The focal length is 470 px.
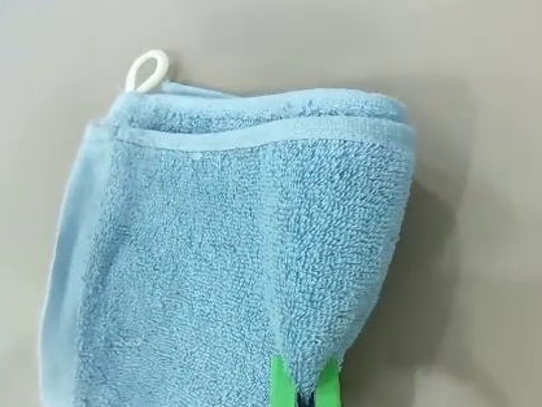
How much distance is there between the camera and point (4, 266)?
31.9cm

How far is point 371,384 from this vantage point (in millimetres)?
175

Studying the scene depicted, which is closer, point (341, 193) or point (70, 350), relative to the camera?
point (341, 193)

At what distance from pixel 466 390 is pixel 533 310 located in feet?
0.130

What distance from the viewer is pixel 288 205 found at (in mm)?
137

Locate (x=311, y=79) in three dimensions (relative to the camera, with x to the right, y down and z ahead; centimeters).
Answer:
(1.8, -5.5, 20.5)

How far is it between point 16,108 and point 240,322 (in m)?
0.289

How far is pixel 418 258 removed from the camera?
6.80 inches

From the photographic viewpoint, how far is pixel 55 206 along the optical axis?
28.9 cm

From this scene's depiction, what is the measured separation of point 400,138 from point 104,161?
12.4cm

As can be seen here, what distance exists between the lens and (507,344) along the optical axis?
15.1 centimetres

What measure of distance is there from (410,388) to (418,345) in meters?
0.018

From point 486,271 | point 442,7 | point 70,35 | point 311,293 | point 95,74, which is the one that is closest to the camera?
point 311,293

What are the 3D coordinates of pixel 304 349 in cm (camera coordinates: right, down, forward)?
(0.9, 4.1, 12.8)

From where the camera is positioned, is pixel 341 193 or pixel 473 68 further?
pixel 473 68

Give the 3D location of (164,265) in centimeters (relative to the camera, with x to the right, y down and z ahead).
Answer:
(-4.2, 2.3, 17.8)

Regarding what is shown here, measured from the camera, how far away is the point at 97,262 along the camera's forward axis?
18.8 cm

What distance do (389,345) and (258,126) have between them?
9.7cm

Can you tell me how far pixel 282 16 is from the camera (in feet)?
0.716

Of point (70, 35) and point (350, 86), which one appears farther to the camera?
point (70, 35)

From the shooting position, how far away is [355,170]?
0.131m

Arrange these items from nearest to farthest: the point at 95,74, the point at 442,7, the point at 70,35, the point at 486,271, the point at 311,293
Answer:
the point at 311,293
the point at 486,271
the point at 442,7
the point at 95,74
the point at 70,35

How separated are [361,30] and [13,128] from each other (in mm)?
280
